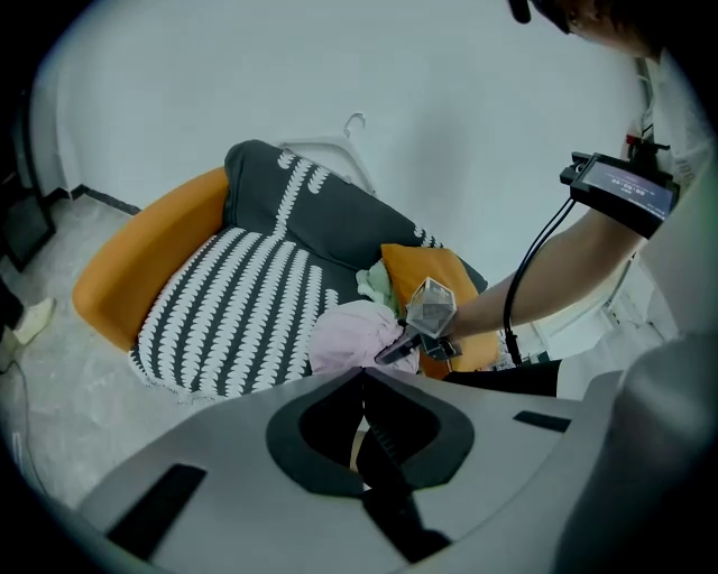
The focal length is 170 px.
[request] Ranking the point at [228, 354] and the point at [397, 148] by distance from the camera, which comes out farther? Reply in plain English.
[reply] The point at [397, 148] is the more distant one.
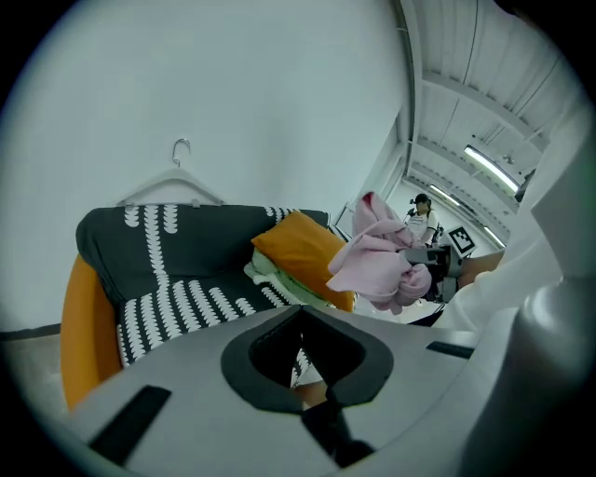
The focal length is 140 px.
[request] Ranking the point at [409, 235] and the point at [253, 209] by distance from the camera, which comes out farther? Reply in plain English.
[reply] The point at [253, 209] is the more distant one.
